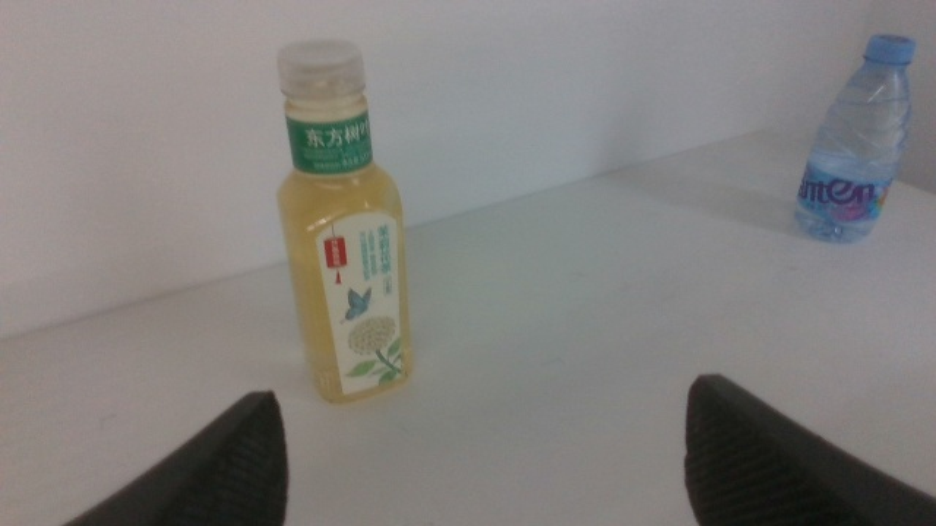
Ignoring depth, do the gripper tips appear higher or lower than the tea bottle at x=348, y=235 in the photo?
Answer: In the photo, the gripper tips appear lower than the tea bottle at x=348, y=235.
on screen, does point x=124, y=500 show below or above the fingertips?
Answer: Point x=124, y=500 appears below the fingertips in the picture.
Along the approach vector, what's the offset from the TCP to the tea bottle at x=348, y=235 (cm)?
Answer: About 22.2 cm, forward only.
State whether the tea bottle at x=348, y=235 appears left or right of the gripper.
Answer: It's left for the tea bottle at x=348, y=235.
